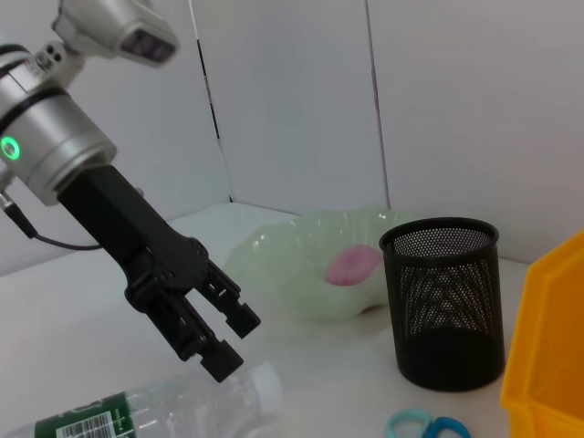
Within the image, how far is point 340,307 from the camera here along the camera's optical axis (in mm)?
479

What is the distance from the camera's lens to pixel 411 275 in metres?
0.367

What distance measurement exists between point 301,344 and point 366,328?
0.059 m

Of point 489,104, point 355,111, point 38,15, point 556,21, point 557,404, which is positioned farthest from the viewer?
point 38,15

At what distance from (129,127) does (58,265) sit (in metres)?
0.241

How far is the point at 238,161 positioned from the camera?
0.950 metres

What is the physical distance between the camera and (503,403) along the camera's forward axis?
0.273 meters

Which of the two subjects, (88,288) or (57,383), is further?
(88,288)

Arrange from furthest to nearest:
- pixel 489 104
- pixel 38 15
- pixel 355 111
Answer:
pixel 38 15, pixel 355 111, pixel 489 104

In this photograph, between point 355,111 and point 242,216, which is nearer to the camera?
point 355,111

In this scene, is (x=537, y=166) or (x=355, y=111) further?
(x=355, y=111)

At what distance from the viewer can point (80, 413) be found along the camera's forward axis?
1.096ft

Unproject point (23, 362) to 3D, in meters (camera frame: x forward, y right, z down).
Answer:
(0.526, -0.259, 0.134)

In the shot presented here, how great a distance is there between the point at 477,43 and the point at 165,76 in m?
0.546

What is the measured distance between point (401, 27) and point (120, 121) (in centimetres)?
48.6

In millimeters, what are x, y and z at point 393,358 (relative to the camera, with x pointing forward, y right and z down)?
(433, 75, 108)

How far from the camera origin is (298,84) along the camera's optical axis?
29.76 inches

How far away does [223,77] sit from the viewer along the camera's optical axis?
2.964ft

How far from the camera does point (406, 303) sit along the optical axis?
37.8cm

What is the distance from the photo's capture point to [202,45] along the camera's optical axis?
921 millimetres

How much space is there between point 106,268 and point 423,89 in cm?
47.3

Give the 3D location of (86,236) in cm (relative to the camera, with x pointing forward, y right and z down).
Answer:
(87.2, -33.2, 2.6)

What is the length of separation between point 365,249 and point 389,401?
171mm
